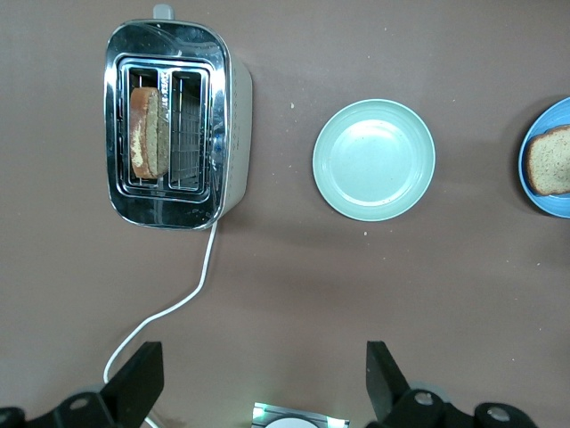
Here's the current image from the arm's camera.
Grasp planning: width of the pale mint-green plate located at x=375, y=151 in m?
0.20 m.
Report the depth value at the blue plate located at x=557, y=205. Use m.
0.57 m.
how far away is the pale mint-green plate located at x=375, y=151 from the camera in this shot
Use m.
0.58 m.
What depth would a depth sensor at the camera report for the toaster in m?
0.39 m.
